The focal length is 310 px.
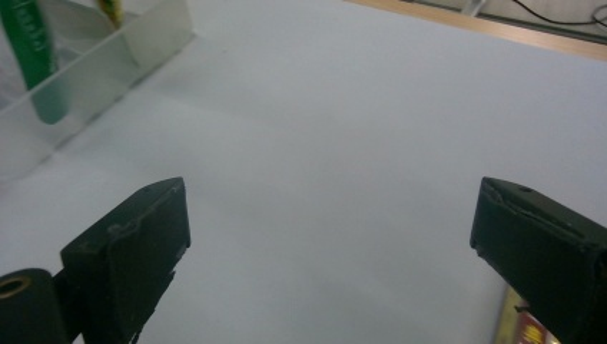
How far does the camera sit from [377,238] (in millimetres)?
183

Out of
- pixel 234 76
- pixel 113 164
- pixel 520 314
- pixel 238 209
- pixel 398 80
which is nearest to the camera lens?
pixel 520 314

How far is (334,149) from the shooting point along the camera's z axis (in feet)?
0.73

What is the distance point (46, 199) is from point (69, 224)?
32 mm

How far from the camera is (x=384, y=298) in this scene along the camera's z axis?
0.538 feet

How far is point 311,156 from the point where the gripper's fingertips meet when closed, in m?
0.11

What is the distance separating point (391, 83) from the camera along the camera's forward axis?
0.26 meters

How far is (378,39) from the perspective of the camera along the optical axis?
0.962 feet

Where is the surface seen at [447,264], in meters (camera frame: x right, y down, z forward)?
(0.080, 0.051, 0.171)

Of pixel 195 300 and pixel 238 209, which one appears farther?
pixel 238 209

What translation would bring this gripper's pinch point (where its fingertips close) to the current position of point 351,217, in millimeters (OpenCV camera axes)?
(21, 22, 80)

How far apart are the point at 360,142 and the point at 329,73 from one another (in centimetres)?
8.1

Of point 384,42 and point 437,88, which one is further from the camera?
point 384,42

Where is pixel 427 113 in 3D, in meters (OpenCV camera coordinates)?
(0.094, -0.044, 0.235)

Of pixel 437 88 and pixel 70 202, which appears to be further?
pixel 437 88

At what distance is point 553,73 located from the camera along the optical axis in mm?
249

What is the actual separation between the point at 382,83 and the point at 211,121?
14.4 centimetres

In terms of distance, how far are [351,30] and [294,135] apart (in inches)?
5.61

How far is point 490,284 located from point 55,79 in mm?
305

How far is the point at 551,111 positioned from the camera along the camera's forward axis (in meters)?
0.23

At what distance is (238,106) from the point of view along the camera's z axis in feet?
0.85

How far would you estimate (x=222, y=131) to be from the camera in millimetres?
244

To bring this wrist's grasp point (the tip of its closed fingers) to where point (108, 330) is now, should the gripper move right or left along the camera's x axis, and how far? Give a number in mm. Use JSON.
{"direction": "left", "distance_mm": 47}

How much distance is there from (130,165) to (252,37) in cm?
17.1

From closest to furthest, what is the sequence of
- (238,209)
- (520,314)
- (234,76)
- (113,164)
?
1. (520,314)
2. (238,209)
3. (113,164)
4. (234,76)

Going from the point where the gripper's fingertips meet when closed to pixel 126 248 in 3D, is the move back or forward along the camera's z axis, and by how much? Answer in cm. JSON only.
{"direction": "back", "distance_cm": 4.9}

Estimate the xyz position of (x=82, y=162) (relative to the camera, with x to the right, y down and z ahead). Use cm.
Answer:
(-16.9, -0.7, 23.7)
